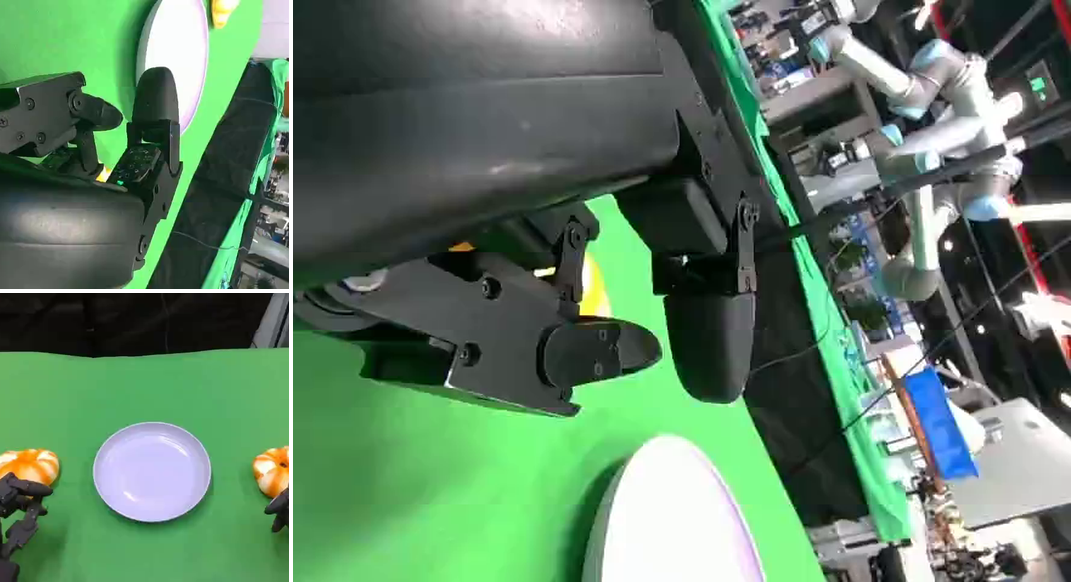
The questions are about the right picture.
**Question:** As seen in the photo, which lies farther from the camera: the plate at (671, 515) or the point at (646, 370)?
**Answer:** point at (646, 370)

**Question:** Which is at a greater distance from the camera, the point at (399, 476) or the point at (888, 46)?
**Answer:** point at (888, 46)

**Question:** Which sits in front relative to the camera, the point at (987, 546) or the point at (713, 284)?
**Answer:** point at (713, 284)

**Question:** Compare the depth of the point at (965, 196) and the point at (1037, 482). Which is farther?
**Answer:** point at (965, 196)

